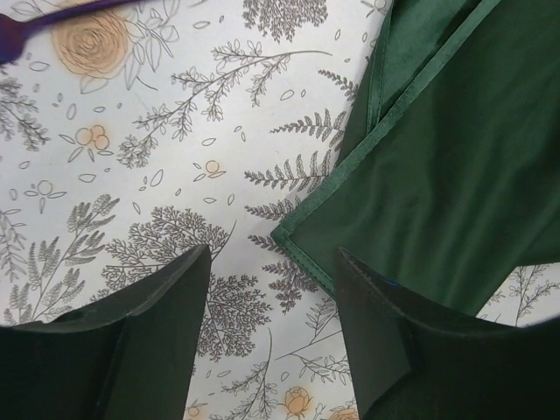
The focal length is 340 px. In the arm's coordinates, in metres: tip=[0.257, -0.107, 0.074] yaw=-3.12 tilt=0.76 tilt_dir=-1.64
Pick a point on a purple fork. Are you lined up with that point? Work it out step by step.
Purple fork: at (16, 32)
Where the gripper would land if lowered vertically: (263, 232)
Gap right in the picture ≈ -0.129 m
Gap up in the picture ≈ 0.107 m
Picture right, in the arm's axes = (cos(yaw), sin(yaw)) = (cos(-3.12), sin(-3.12)) = (-1.000, -0.022)
Picture up, in the arm's axes = (-sin(yaw), cos(yaw)) = (0.022, -1.000)
Move = gap right × picture right + gap up × picture up = -0.129 × (-1.000, -0.022) + 0.107 × (0.022, -1.000) = (0.131, -0.104) m
Target = tip + move = (0.257, -0.107) + (0.131, -0.104) = (0.388, -0.211) m
Distance to move = √(0.131² + (-0.104)²) = 0.167 m
Lined up (within 0.02 m)? 0.167 ≥ 0.02, so no
